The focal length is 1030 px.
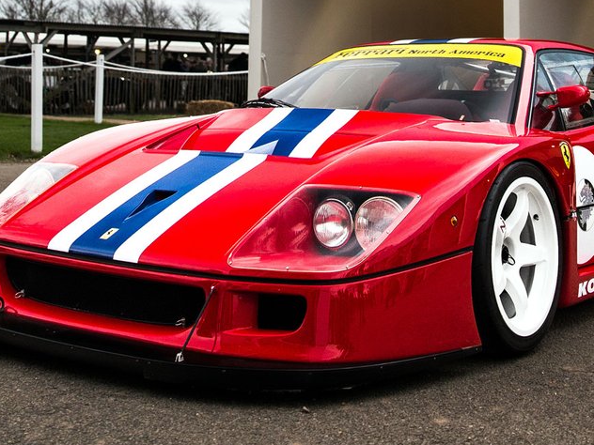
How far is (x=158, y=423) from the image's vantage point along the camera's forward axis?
2567 mm

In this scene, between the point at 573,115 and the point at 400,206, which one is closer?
the point at 400,206

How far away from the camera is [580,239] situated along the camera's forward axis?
364cm

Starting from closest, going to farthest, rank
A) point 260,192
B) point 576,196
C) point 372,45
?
point 260,192 → point 576,196 → point 372,45

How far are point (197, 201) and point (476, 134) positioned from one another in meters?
0.97

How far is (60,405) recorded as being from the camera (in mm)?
2700

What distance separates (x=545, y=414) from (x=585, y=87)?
152 centimetres

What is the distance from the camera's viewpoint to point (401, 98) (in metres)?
3.97

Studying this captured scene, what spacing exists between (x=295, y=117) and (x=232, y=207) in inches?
31.8

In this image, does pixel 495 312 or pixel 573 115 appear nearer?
pixel 495 312

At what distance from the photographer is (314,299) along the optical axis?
271cm

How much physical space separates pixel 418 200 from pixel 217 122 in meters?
1.16

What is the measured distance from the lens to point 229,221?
2.92m

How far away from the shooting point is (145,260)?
285cm

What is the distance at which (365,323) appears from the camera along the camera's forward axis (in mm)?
2756

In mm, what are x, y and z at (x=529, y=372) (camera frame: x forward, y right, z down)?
(3126, 708, 457)

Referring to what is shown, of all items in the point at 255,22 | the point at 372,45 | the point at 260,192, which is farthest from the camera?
the point at 255,22

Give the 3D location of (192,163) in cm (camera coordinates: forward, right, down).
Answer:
(338, -34, -19)

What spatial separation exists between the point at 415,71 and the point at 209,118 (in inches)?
33.2

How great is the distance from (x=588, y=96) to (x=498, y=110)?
13.0 inches

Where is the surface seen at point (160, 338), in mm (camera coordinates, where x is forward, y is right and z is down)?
(2789, -364, 309)

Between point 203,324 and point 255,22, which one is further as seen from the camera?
point 255,22

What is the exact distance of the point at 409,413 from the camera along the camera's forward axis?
270cm
